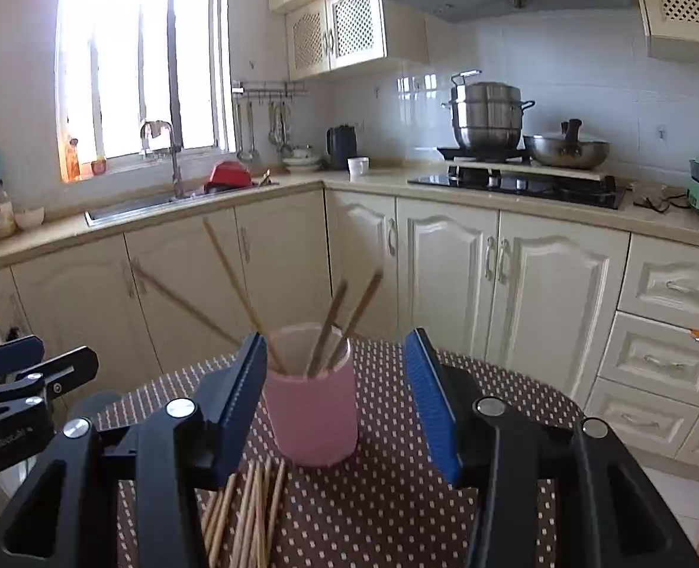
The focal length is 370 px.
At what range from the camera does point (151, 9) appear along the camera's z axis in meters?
1.284

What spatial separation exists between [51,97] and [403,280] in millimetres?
1745

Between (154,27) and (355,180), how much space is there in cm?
136.4

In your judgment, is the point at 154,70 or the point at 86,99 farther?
the point at 154,70

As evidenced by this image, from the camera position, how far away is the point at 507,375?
1.327 ft

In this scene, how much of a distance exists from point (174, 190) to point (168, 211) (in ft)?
1.774

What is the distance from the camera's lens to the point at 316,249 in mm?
1627

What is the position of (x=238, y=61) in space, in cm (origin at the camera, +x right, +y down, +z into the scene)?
(-60.0, -119.5, 164.4)

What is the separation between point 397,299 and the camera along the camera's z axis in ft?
4.800

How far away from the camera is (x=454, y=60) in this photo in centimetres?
146.8

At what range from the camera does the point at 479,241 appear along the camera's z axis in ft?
3.590

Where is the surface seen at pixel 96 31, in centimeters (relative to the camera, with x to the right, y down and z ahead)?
(-123.4, -119.2, 112.6)

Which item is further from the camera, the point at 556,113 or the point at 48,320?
the point at 556,113

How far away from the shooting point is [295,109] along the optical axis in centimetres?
196.1

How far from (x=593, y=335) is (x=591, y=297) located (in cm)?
11.8

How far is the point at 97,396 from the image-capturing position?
1001 mm

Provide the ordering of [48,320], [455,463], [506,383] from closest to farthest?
[455,463], [506,383], [48,320]

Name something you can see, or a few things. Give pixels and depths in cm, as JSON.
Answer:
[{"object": "pink cup", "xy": [313, 408], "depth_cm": 27.7}]
